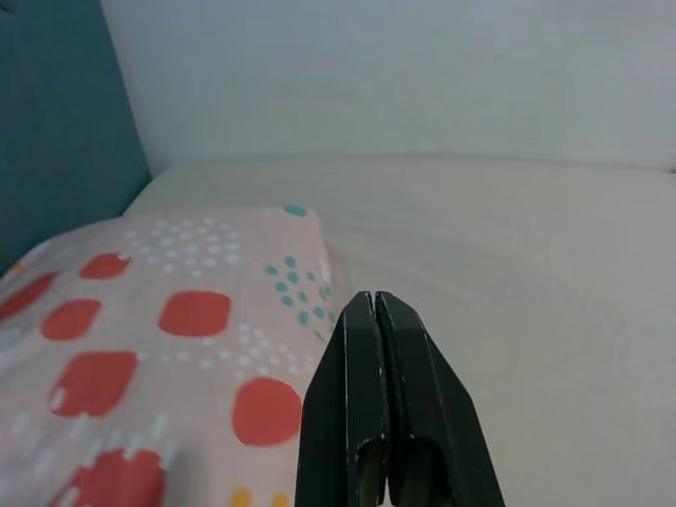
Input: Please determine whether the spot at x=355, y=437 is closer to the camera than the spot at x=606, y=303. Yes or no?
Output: yes
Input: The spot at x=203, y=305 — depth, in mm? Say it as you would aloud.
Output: three hundred seventy millimetres
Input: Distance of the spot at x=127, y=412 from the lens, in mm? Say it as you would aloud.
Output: two hundred seventy-seven millimetres
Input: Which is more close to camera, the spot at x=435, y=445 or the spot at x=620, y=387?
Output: the spot at x=435, y=445
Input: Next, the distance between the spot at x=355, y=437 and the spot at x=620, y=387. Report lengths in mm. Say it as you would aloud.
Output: four hundred eighty-five millimetres
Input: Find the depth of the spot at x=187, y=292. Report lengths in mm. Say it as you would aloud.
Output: three hundred eighty-one millimetres
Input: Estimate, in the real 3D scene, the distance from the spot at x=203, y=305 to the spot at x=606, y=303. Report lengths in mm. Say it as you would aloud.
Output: four hundred ninety-three millimetres
